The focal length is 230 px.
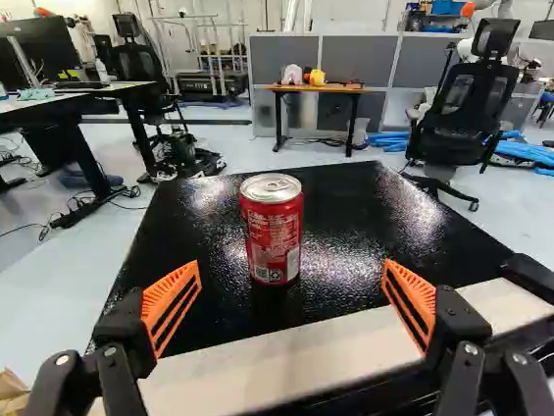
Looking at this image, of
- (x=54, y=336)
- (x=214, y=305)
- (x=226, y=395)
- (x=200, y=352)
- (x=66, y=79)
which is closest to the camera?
(x=226, y=395)

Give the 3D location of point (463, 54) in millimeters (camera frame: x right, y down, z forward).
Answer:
(1535, -1267, 1857)

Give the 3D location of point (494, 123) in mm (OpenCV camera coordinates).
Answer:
(1388, -543, 1418)

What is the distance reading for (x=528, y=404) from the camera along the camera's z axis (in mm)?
74

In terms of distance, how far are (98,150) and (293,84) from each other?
253.2cm

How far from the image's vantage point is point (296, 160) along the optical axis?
2650 millimetres

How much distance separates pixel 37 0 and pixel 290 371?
9183mm

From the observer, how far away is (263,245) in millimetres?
222

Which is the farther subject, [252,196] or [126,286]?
[126,286]

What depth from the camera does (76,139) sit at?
160.7 centimetres

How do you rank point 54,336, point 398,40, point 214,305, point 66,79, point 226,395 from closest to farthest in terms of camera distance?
point 226,395 → point 214,305 → point 54,336 → point 66,79 → point 398,40

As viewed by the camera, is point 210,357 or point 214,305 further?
point 214,305

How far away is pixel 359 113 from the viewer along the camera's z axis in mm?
2993

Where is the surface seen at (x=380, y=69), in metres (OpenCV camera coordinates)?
(1.211, -1.613, 2.702)

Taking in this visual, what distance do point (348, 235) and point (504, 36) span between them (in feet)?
5.21

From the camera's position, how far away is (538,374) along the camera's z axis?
0.08 meters

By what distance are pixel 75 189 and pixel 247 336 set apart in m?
2.64

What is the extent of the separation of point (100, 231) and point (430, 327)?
1986 millimetres

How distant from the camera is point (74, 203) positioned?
1940 millimetres

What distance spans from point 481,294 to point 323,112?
10.035 feet

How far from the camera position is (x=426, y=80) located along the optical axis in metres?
2.72

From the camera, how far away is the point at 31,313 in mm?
1109

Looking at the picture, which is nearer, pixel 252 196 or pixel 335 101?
pixel 252 196
